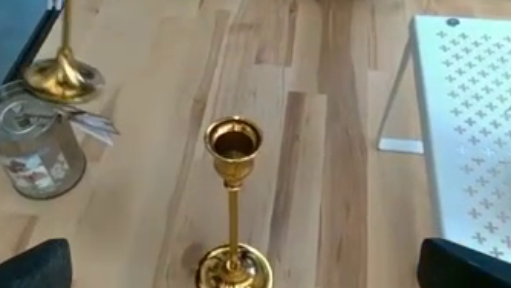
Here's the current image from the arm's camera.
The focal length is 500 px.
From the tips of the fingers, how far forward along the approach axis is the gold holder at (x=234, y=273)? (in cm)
26.2
